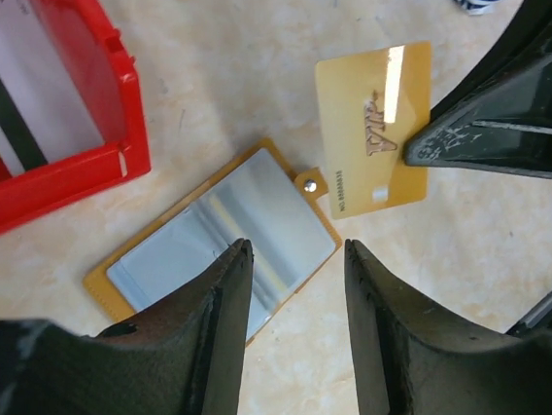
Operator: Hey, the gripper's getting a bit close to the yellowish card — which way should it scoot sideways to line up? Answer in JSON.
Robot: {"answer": "right"}
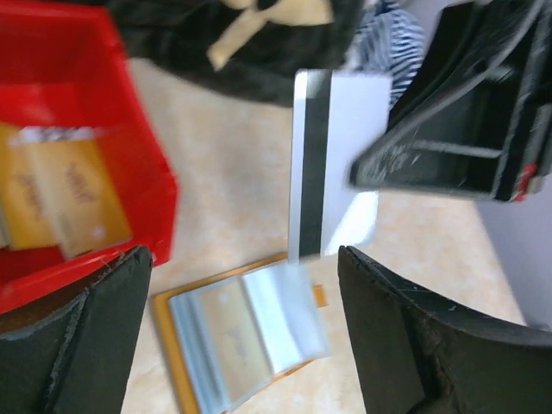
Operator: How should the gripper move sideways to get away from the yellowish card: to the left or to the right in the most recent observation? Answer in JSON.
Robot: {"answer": "right"}
